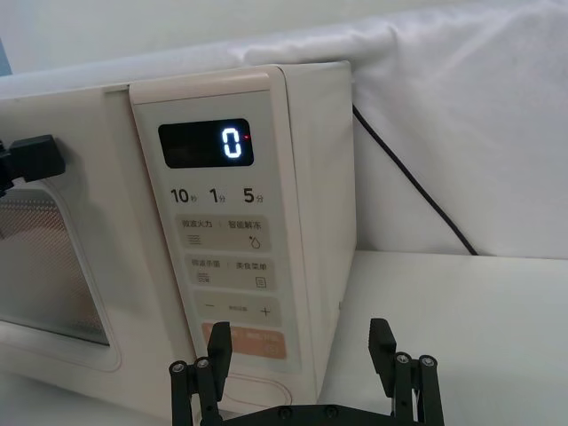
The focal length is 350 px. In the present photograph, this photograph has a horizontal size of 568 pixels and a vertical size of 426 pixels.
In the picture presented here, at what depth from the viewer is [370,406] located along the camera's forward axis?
0.274m

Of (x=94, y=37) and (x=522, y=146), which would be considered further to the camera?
(x=94, y=37)

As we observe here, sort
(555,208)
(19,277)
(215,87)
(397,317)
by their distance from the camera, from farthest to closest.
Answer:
(555,208) > (397,317) > (19,277) > (215,87)

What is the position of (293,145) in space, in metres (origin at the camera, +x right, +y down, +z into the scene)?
(0.003, -0.038, 0.183)

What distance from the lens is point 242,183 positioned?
0.606ft

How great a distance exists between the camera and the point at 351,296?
41.1 cm

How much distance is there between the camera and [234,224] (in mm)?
196

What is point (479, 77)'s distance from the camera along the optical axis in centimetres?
37.7

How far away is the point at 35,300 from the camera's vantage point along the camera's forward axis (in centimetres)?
28.8

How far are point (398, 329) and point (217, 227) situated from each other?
239mm

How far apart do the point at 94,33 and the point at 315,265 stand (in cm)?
67.3

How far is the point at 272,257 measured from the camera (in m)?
0.198

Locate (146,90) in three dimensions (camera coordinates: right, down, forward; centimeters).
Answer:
(-7.2, -6.6, 18.0)

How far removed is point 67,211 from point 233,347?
13.8cm

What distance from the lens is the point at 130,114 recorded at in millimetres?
189

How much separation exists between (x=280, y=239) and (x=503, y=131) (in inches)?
13.25

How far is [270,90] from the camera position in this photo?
0.163m

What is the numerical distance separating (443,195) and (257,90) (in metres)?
0.358

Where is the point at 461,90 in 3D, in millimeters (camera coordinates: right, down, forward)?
(196, -144, 387)

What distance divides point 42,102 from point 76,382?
23.3 cm

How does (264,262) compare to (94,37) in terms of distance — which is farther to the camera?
(94,37)

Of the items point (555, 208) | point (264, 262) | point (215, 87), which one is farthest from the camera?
point (555, 208)

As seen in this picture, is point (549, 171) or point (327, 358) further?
point (549, 171)
